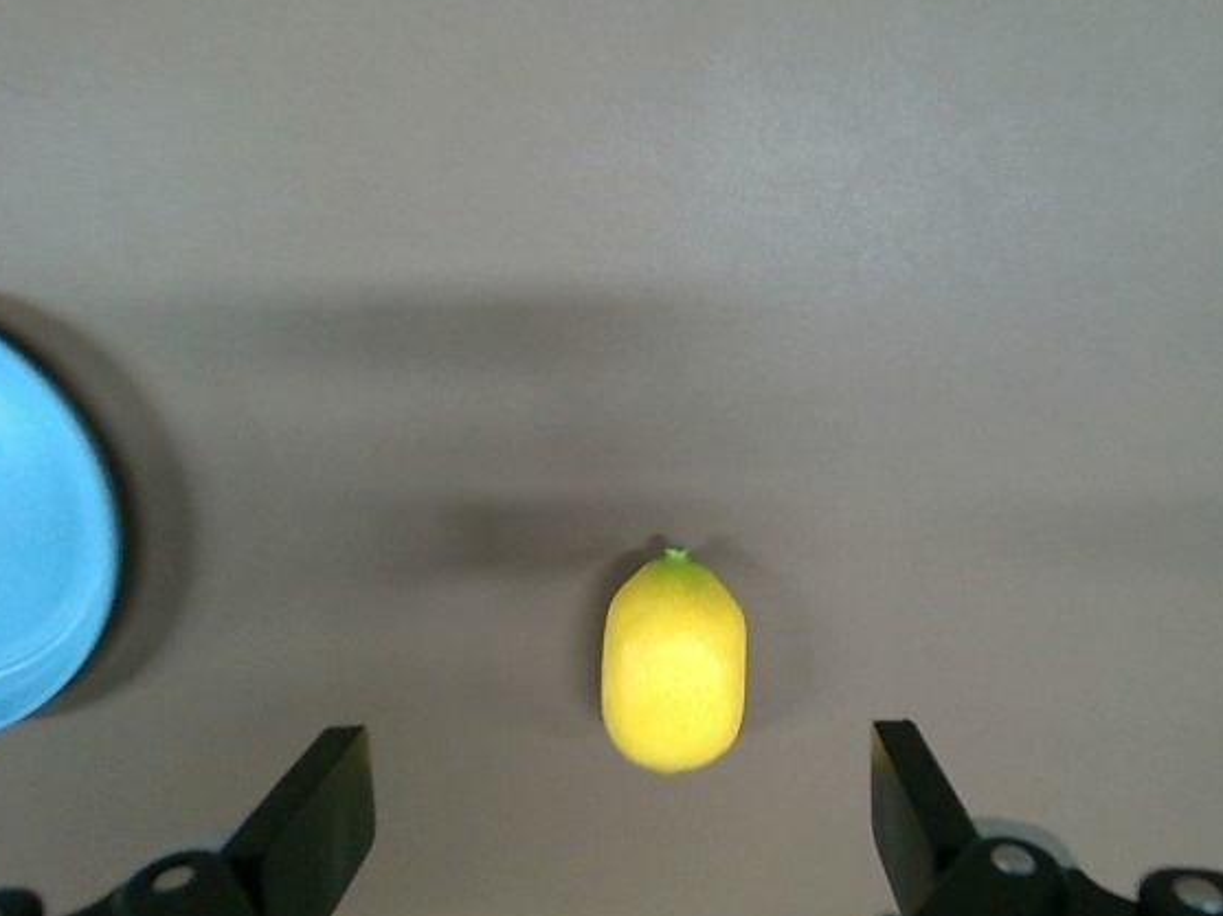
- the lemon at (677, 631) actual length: 85 millimetres
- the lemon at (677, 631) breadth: 54 millimetres
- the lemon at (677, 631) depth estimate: 311 millimetres
